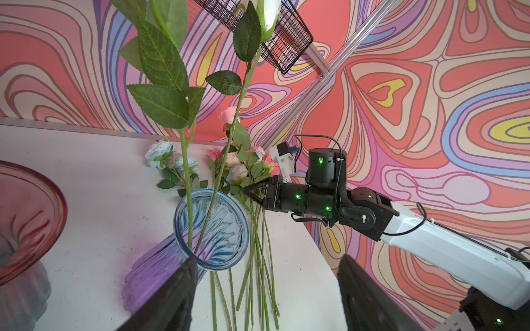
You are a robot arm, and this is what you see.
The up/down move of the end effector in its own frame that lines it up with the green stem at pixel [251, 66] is 0.085 meters up.
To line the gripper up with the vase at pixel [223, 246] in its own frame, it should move 0.057 meters left and 0.123 meters down.
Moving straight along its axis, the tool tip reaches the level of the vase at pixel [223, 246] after 0.119 meters.
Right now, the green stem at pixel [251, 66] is 0.208 meters from the gripper tips.
